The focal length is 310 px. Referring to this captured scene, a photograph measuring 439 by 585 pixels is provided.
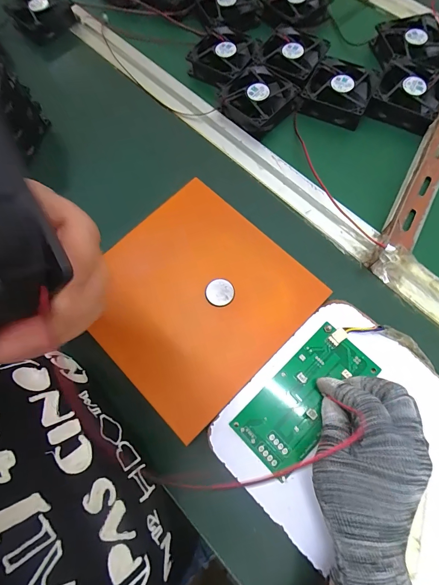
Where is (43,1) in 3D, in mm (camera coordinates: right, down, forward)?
(-278, -459, 492)

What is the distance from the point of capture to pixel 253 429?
11.09 inches

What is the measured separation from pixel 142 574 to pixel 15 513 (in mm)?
91

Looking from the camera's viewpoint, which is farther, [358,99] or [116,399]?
[358,99]

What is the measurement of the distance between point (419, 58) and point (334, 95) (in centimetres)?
12.8

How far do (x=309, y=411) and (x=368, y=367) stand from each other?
0.07 metres

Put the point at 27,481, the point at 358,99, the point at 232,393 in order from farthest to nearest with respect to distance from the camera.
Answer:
the point at 358,99 > the point at 232,393 > the point at 27,481

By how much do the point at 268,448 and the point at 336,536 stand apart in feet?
0.25

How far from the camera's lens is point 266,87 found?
39.8cm

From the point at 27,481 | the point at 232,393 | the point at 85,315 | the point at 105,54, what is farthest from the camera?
the point at 105,54

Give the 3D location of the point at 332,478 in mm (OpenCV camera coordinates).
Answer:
(79, 131, 220)

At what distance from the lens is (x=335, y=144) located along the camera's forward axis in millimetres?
426

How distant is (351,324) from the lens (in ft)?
0.99

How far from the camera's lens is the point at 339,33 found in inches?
17.95

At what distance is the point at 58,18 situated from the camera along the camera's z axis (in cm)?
47.5

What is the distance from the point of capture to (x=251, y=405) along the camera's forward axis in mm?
288

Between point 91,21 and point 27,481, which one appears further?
point 91,21

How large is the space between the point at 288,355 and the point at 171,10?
1.826 feet

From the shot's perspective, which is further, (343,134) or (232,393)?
(343,134)

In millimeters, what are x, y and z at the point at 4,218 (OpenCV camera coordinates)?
(-67, -23, 98)

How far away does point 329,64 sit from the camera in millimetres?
408

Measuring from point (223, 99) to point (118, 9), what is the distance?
27.1 cm

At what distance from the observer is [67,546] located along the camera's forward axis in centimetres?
18.4
